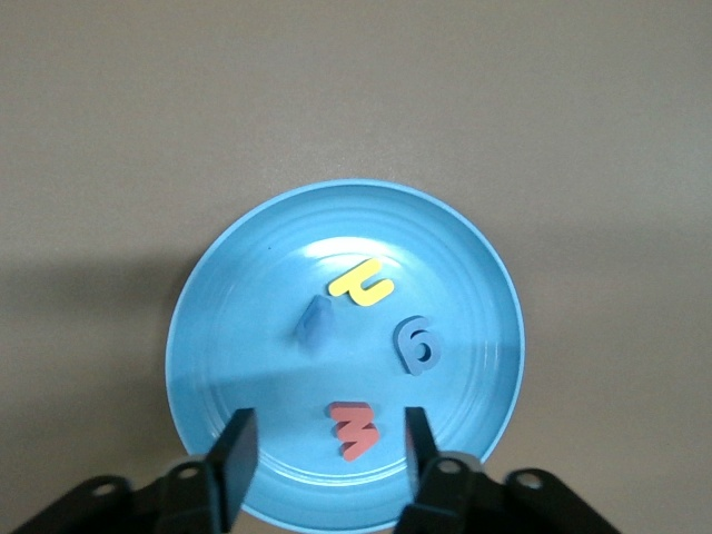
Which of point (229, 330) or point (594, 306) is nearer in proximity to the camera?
point (229, 330)

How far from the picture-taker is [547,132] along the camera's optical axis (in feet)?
0.885

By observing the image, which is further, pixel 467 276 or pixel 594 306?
pixel 594 306

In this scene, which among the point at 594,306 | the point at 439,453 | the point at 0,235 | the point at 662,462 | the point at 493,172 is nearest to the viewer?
the point at 439,453

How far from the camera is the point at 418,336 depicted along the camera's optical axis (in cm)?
25.2

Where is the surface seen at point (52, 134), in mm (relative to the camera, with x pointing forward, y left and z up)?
(216, 155, 68)

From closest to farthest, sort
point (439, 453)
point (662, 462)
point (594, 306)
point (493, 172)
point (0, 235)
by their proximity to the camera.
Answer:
point (439, 453) → point (0, 235) → point (493, 172) → point (594, 306) → point (662, 462)

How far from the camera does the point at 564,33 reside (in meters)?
0.266

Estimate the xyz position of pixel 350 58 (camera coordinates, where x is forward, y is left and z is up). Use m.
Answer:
(0.242, 0.004, 0.119)

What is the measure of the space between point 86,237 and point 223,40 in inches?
4.99

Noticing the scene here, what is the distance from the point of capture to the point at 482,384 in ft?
0.858

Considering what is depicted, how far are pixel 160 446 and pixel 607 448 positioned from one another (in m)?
0.293

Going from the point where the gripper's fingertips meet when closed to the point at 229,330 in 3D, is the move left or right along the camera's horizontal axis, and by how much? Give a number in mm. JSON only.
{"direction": "left", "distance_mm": 59}

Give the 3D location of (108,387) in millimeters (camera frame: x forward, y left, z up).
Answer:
(231, 135, -65)

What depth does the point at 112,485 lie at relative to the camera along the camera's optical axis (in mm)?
106

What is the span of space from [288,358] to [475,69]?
0.668ft

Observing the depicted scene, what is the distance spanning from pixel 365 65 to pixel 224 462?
0.215 metres

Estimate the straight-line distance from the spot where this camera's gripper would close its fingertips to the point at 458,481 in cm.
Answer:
6.7

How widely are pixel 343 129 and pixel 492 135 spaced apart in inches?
3.64

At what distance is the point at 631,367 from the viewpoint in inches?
11.69

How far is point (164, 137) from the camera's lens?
22.7 cm

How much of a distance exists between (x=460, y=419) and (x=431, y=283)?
0.086m

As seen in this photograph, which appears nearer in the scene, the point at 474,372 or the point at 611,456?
the point at 474,372

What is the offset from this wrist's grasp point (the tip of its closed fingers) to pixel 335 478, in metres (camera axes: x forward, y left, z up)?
(0.089, 0.003, -0.064)

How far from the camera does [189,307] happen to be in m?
0.216

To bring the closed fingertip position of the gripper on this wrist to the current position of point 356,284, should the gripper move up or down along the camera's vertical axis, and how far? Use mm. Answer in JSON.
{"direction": "up", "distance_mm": 51}

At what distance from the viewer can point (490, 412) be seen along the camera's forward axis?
258 millimetres
